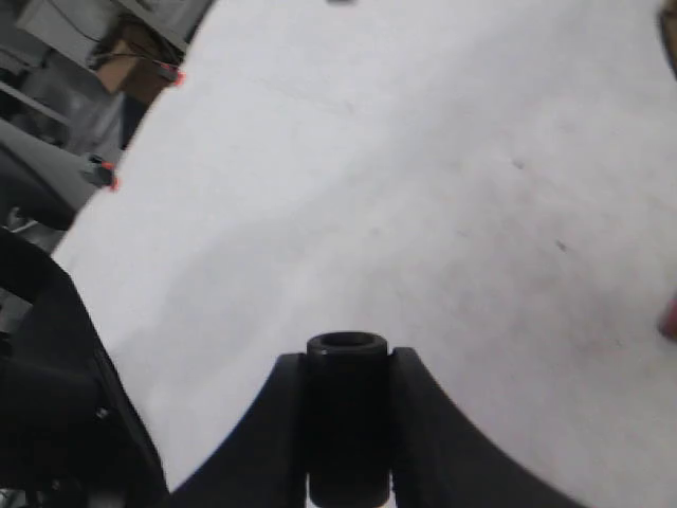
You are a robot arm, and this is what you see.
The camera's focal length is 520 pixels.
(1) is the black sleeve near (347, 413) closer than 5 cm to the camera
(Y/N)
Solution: N
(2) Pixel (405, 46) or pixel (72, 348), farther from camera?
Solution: Pixel (72, 348) is the more distant one.
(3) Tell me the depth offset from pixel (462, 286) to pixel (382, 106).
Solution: Pixel (382, 106) is 7.2 cm farther back.
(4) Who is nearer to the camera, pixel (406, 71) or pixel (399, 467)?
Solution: That would be pixel (399, 467).
